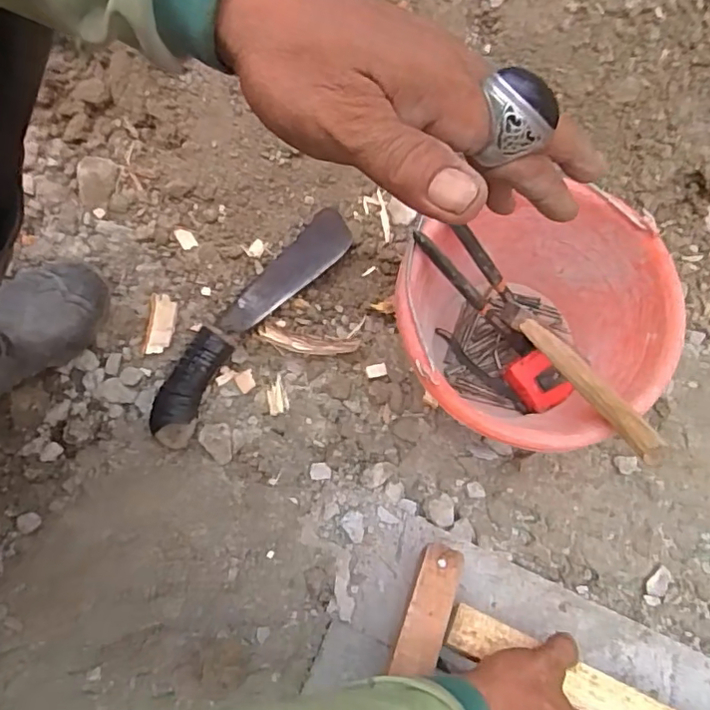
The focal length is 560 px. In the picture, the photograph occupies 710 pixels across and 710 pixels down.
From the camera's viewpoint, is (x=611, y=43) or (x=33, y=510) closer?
(x=33, y=510)

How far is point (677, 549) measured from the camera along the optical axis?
567 millimetres

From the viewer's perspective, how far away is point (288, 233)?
0.672m

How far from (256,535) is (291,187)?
0.401m

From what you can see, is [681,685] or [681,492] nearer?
[681,685]

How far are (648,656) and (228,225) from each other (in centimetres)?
63.0

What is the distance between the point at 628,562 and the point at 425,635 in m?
0.234

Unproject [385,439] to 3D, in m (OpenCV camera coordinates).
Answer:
(0.033, 0.091, 0.604)

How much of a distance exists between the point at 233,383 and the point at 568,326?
1.246 feet

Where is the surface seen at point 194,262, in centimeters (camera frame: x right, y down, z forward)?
(-18.9, -10.9, 66.9)

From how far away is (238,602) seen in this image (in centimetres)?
53.3

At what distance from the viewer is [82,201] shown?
2.191 feet

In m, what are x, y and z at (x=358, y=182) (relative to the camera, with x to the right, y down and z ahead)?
(0.004, -0.206, 0.681)

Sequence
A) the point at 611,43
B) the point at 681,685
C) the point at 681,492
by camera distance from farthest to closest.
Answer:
1. the point at 611,43
2. the point at 681,492
3. the point at 681,685

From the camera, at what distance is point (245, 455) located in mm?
595

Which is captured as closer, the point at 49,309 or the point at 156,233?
the point at 49,309

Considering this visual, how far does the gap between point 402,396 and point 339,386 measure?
7.1 centimetres

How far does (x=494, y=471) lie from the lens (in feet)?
1.962

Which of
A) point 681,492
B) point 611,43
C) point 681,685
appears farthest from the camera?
point 611,43

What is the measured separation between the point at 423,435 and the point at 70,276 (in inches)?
16.15

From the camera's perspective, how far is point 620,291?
21.54 inches

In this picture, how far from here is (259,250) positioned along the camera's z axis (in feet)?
2.166

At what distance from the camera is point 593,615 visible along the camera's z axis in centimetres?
53.8
